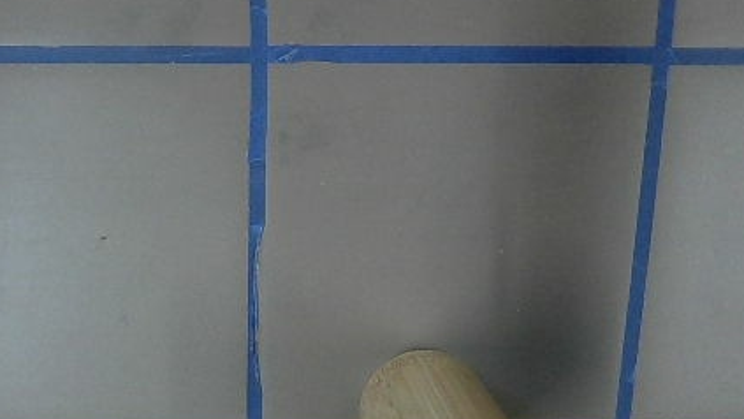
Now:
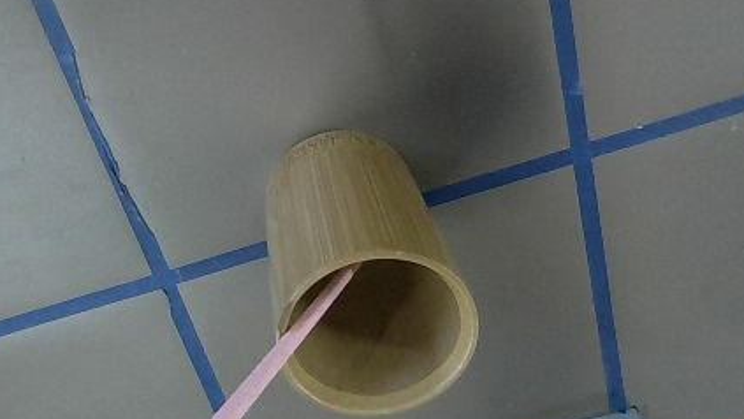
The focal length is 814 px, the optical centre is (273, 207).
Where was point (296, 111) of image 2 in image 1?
[413, 326]
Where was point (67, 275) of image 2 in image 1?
[175, 404]
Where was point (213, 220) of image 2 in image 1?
[314, 395]
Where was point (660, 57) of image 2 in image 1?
[698, 371]
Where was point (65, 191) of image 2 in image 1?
[207, 331]
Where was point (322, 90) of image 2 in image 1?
[439, 315]
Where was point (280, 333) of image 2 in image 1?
out of view
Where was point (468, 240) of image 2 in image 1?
out of view
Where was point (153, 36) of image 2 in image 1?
[329, 233]
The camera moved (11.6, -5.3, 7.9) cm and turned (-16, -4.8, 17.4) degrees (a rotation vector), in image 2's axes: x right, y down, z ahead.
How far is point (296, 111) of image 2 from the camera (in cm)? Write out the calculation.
Same point in image 1: (413, 326)
Lens distortion: small
With the camera's turn undone = (413, 326) rotated by (16, 4.8, -17.4) degrees = (480, 41)
Disparity in x = 480 − 296 = 184 px
Pixels from centre = 480 − 273 = 207 px
Depth = (focal length × move right − pixels from centre × move ahead) ÷ disparity = (814 × 11.6 − 207 × 7.9) ÷ 184 = (9442.4 − 1635.3) ÷ 184 = 7807.1 ÷ 184 = 42.4 cm
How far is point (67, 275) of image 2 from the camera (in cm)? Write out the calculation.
Same point in image 1: (175, 404)
Lens distortion: small
With the camera's turn undone = (175, 404) rotated by (16, 4.8, -17.4) degrees = (272, 185)
Disparity in x = 272 − 67 = 205 px
Pixels from centre = 272 − 273 = -1 px
Depth = (focal length × move right − pixels from centre × move ahead) ÷ disparity = (814 × 11.6 − (-1) × 7.9) ÷ 205 = (9442.4 − (-7.9)) ÷ 205 = 9450.3 ÷ 205 = 46.1 cm
